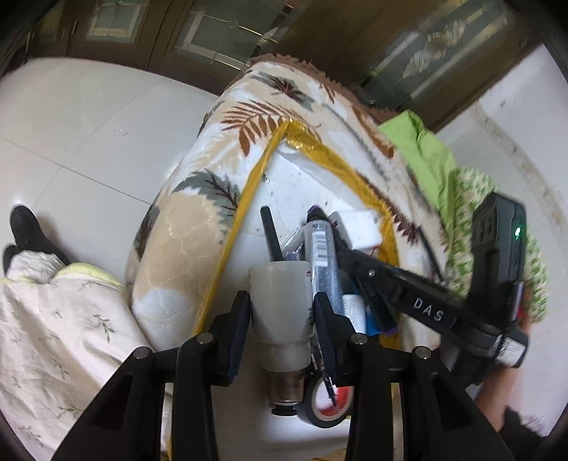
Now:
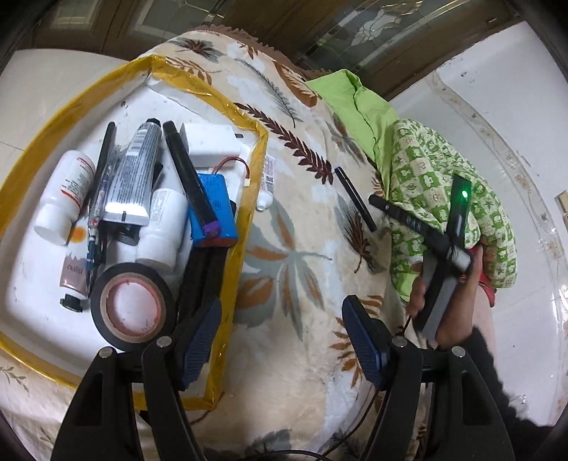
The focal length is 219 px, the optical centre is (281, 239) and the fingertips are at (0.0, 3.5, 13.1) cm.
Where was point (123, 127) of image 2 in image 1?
[275, 211]
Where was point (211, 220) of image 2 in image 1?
[393, 325]
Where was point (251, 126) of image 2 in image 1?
[377, 205]
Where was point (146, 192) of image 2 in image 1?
[340, 303]
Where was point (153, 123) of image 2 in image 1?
[326, 222]
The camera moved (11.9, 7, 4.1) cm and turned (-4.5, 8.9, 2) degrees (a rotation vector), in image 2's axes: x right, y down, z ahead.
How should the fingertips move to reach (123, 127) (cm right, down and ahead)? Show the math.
Same point in image 1: (275, 211)
Lens distortion: too large to triangulate
Depth ≈ 15.1 cm
Right of the camera ≈ -15.5 cm
Down from the camera ≈ -11.0 cm
From the fingertips = (right, down, depth) - fingertips = (-15.5, -11.0, 15.1) - (0.0, 3.5, 13.1) = (-15.5, -14.5, 2.0) cm
Would the fingertips close on that exact spot? no
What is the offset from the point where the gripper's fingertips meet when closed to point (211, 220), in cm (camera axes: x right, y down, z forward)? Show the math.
Same point in image 1: (393, 325)
Lens distortion: too large to triangulate
Depth ≈ 14.9 cm
Right of the camera ≈ -5.0 cm
Down from the camera ≈ -1.3 cm
From the fingertips = (right, down, depth) - fingertips = (-5.0, -1.3, 14.9) - (0.0, 3.5, 13.1) = (-5.0, -4.8, 1.8) cm
Would the fingertips close on that exact spot? no
